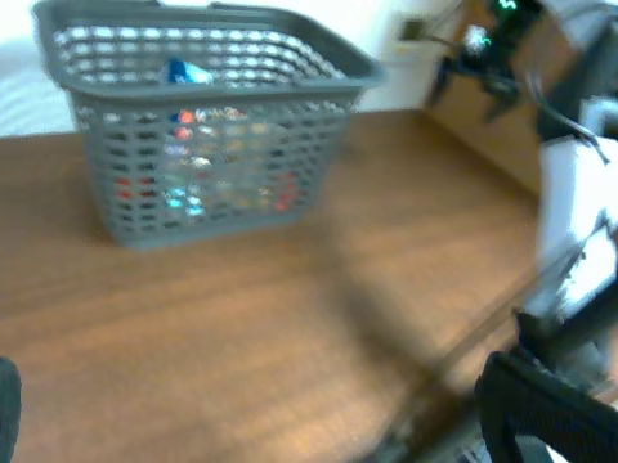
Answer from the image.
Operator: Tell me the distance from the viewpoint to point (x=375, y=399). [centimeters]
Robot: 53.6 centimeters.
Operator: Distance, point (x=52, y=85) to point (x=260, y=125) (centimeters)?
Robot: 45.3 centimeters.
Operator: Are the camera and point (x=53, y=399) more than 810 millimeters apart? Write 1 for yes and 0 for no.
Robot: 0
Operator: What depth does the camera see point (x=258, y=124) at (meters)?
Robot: 0.522 meters.
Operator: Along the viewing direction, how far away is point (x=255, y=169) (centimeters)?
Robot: 58.6 centimeters.
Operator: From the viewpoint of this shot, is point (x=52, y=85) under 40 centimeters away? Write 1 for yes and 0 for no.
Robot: 0
